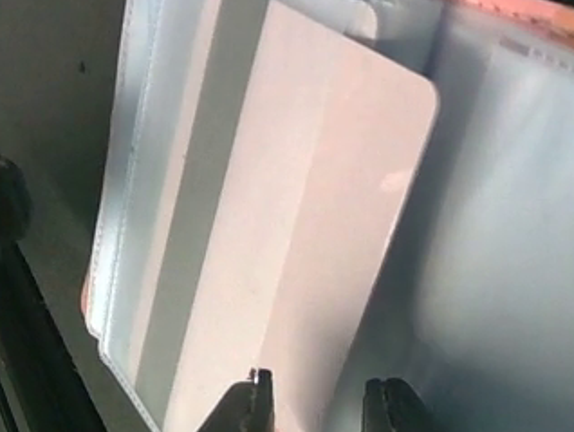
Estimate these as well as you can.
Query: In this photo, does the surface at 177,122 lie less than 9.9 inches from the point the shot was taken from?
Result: Yes
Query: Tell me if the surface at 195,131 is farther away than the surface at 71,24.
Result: No
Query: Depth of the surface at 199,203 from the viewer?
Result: 4.9 inches
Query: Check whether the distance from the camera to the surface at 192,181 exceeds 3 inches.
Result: Yes
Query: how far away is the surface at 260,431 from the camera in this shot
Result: 3.2 inches
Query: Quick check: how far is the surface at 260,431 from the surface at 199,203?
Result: 2.0 inches
